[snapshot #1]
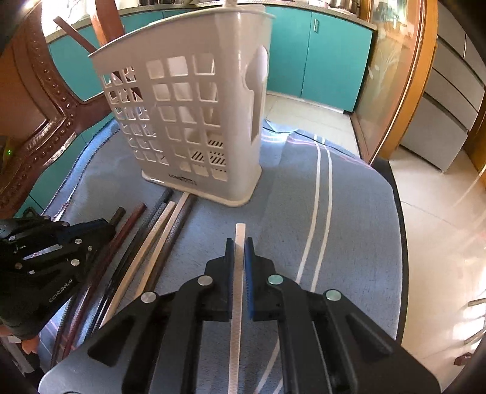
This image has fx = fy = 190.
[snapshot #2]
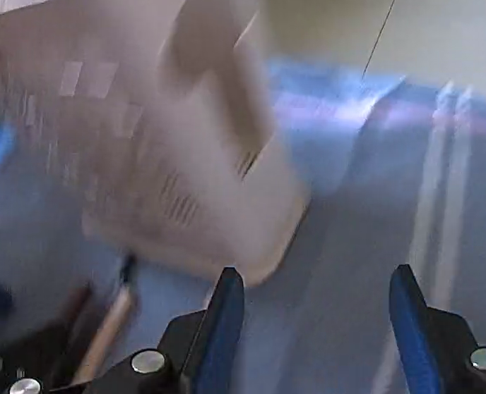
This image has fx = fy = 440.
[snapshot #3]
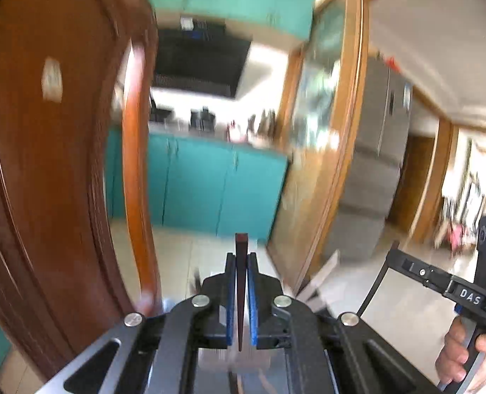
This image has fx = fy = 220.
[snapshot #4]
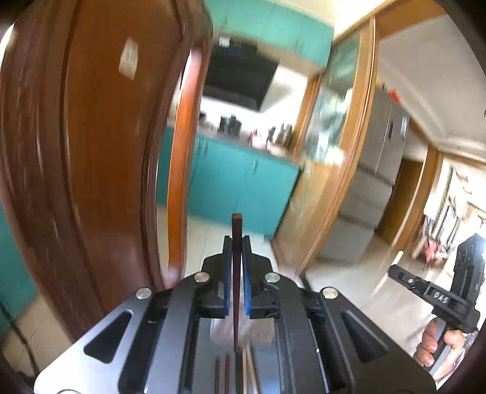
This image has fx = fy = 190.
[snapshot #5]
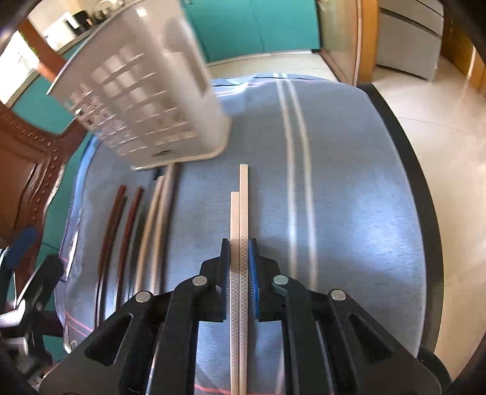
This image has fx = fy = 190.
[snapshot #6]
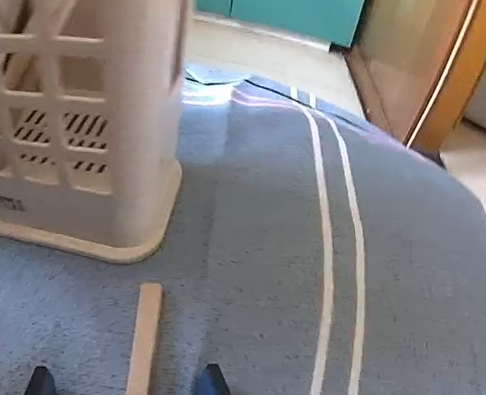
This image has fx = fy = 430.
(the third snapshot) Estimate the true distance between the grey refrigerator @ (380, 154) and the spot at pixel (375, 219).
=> 55.6 cm
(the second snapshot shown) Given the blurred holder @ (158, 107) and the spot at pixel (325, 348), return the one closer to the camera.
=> the blurred holder @ (158, 107)
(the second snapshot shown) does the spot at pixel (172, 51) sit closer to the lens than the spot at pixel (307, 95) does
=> yep
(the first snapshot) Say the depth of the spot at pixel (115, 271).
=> 13.4 cm
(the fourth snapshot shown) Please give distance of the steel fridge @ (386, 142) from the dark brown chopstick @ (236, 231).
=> 189.0 cm
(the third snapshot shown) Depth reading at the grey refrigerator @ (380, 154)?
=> 146.7 cm
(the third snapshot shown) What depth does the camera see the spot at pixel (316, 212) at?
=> 112.4 cm
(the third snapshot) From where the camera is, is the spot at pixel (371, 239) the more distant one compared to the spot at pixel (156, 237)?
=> yep
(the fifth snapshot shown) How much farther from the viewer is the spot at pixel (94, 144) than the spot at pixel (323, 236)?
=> 11.7 cm
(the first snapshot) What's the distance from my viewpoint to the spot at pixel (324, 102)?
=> 115.5 cm
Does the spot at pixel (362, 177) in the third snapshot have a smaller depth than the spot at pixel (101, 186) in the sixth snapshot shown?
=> nope
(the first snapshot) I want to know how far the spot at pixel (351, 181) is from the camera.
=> 19.5 cm
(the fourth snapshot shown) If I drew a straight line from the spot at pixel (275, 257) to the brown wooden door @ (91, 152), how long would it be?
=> 152.0 cm
